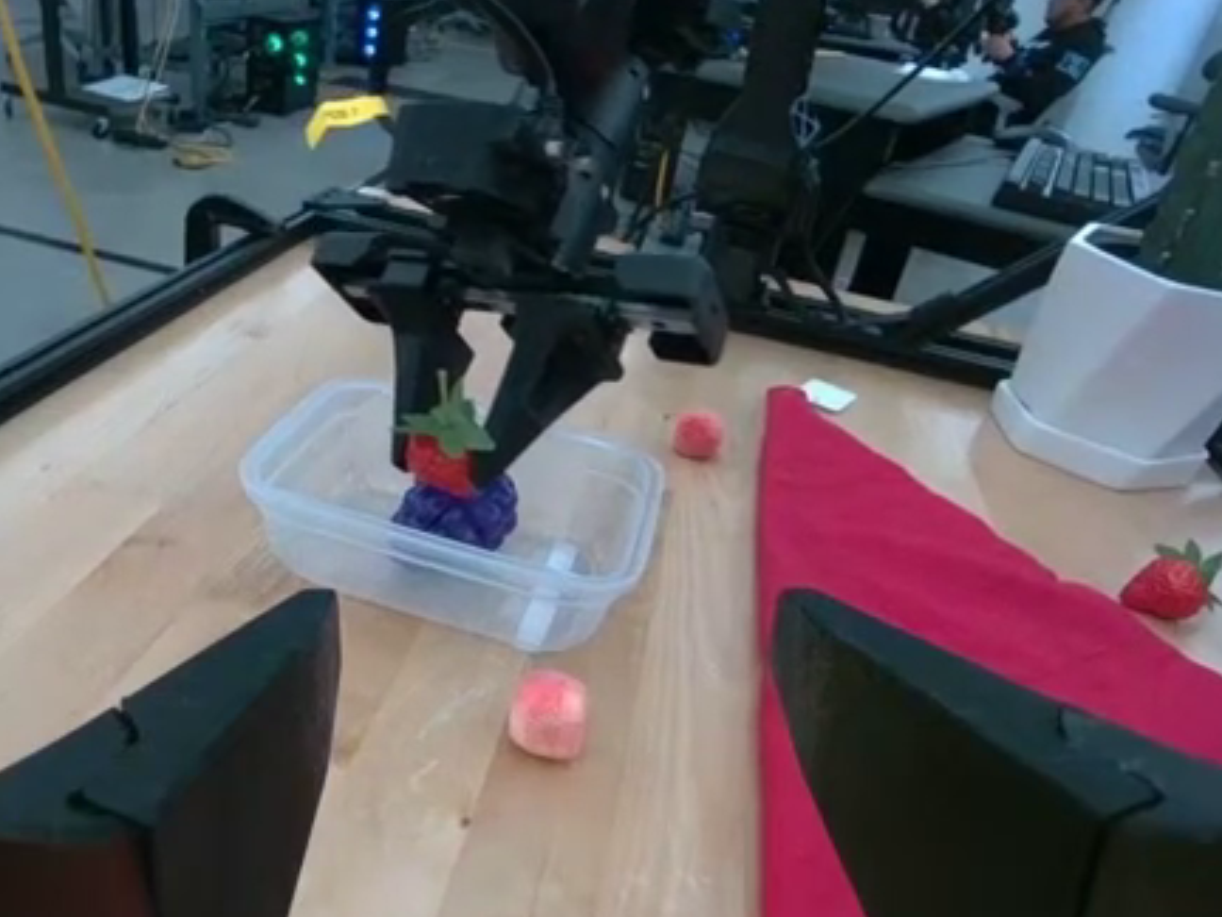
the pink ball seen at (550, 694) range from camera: 32.8 cm
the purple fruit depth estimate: 40.3 cm
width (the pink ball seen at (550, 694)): 2.6 cm
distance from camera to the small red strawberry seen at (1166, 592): 46.6 cm
